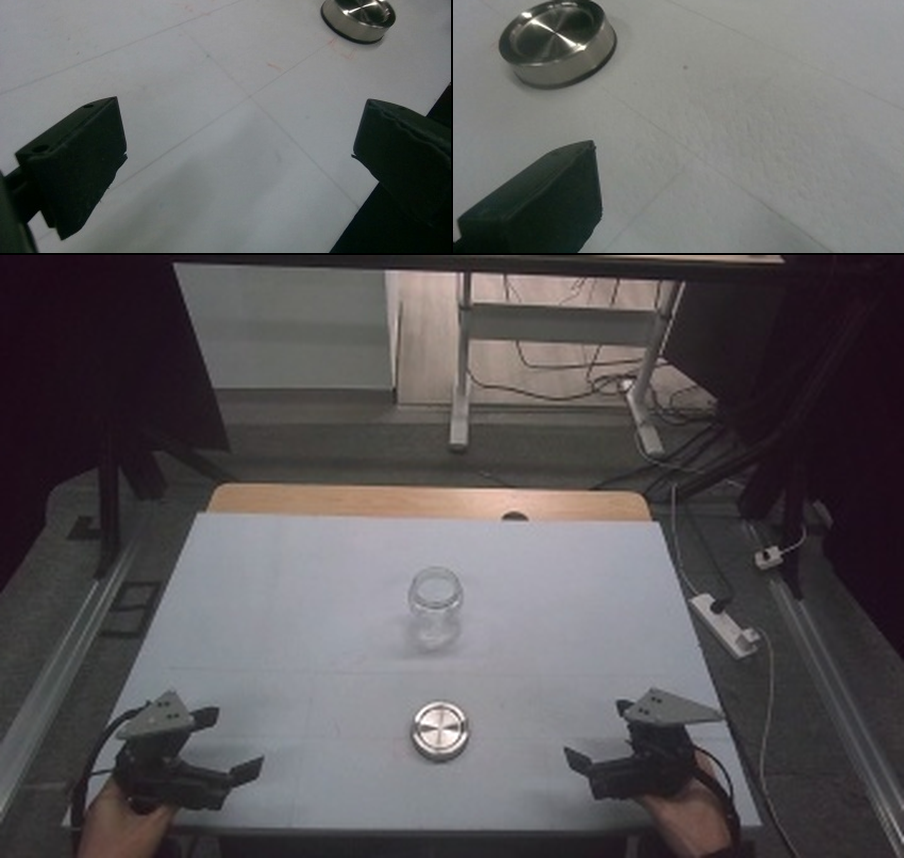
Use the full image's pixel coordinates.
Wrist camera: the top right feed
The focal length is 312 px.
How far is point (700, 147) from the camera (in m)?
0.17
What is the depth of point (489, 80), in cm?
21.4
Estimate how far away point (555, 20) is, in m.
0.22
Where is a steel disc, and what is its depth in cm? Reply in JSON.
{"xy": [556, 40], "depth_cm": 20.4}
